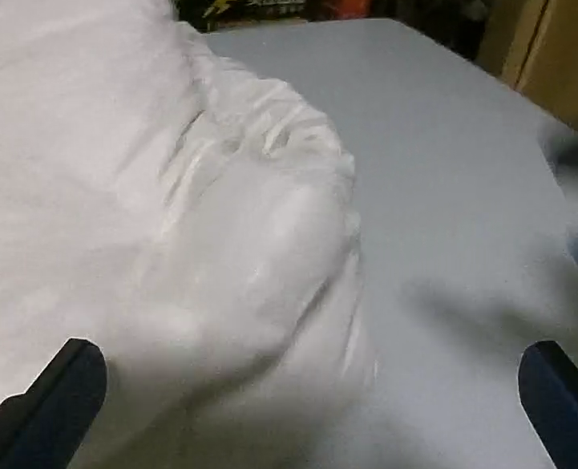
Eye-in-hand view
I'd like the distance from the camera to point x=326, y=62. (Unit: inches) 23.0
Judging by depth only, is point x=496, y=347 nearer to the viewer than point x=401, y=220? True or false? True.
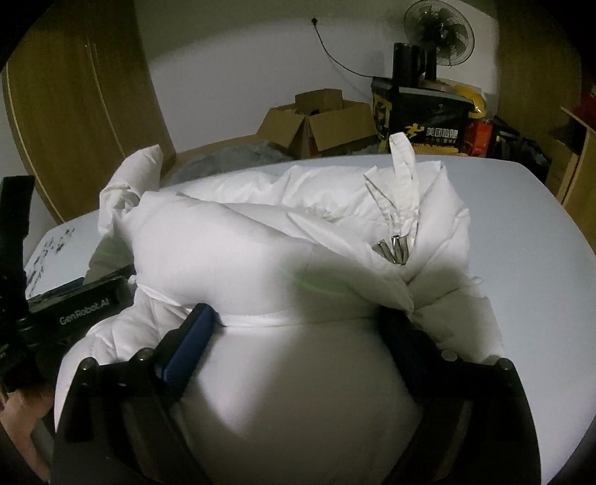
I'd like the distance from the camera to point x=387, y=73. (Unit: inches) 45.0
Judging by depth only, is point x=316, y=103 nearer to the viewer than point x=307, y=116? True or false? False.
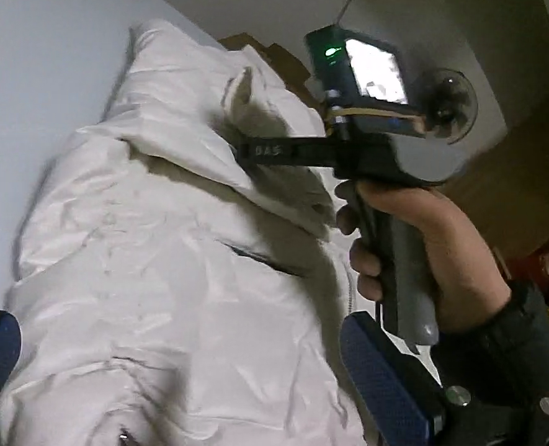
I'd like the distance from the camera to point x=471, y=141. (Unit: inches) 100.4
Judging by depth only, is point x=449, y=32 nearer to the viewer than point x=397, y=283? True or false? False.
